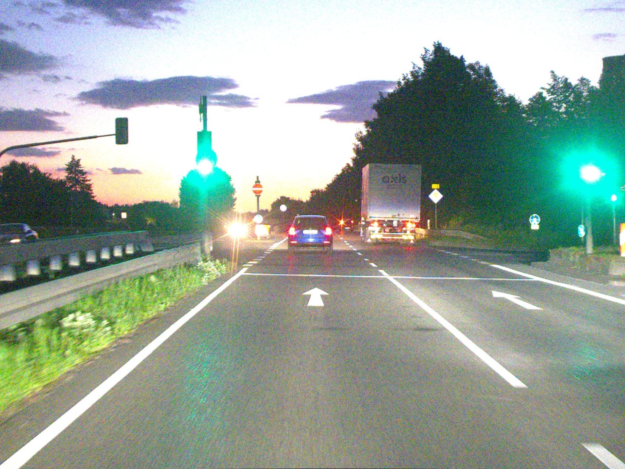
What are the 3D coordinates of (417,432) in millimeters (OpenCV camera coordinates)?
(738, 1381, 9416)

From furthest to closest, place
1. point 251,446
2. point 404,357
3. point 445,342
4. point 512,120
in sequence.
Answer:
point 512,120 → point 445,342 → point 404,357 → point 251,446

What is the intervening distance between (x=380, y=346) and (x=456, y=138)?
2479 inches

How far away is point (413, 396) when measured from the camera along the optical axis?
11.1 m

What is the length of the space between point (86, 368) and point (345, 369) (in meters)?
2.46

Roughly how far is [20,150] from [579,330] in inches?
2093

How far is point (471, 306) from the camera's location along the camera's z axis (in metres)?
21.9

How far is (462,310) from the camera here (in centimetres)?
2085

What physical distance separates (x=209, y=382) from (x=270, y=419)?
2019 millimetres

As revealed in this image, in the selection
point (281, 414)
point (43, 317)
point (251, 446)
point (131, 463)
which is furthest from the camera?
point (43, 317)

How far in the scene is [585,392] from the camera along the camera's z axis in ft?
37.8

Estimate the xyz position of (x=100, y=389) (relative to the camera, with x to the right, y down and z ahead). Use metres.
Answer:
(-1.78, 1.30, 11.27)

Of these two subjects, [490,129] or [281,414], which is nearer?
[281,414]

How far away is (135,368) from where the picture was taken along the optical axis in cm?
1273

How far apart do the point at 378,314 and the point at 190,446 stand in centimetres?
1099

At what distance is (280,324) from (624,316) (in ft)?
18.3

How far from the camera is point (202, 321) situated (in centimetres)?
1812

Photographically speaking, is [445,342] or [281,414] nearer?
[281,414]

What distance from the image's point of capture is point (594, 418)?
33.0 ft

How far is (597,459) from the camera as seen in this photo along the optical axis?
27.3 ft

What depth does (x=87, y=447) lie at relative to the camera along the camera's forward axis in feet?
28.1

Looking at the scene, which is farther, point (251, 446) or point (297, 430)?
point (297, 430)

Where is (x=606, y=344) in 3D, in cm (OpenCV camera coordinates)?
(348, 129, 1581)
